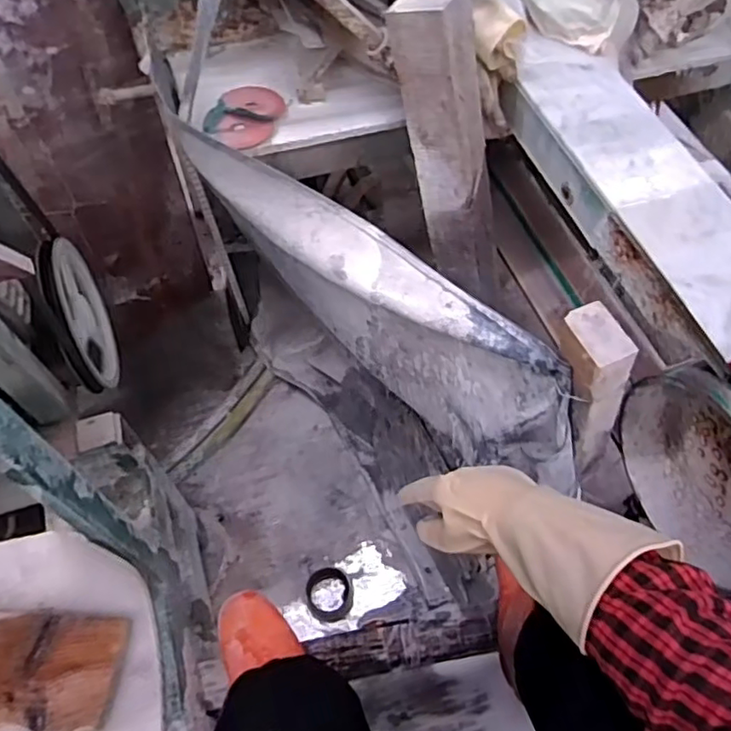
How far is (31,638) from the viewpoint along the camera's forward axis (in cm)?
75.1

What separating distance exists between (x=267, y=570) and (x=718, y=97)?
130.1cm

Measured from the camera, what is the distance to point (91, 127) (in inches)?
40.29

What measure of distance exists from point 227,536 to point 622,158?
3.159 feet

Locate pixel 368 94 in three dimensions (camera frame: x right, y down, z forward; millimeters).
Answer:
(7, -394, 895)

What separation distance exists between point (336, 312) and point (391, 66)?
0.362 m

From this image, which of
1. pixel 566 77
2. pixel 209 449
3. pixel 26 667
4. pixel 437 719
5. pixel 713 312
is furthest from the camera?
pixel 209 449

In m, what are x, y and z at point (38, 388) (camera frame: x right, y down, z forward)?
(-0.384, 0.026, 0.774)

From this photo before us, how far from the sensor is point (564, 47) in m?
0.848

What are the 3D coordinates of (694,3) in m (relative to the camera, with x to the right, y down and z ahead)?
(0.497, -0.546, 0.879)

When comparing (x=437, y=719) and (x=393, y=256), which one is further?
(x=437, y=719)

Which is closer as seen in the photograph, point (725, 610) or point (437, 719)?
point (725, 610)

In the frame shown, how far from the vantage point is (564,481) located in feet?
2.533

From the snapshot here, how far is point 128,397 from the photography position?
145.7 centimetres

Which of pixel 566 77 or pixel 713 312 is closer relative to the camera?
pixel 713 312

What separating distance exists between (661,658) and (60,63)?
1032 millimetres

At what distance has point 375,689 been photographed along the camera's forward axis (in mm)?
1076

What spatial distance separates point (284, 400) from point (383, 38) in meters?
0.799

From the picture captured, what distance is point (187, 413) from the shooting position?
4.424ft

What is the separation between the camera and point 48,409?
0.807 meters

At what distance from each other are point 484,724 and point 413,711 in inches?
4.79

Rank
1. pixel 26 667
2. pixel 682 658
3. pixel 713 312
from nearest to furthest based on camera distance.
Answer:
1. pixel 682 658
2. pixel 713 312
3. pixel 26 667

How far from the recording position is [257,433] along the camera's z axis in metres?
1.352
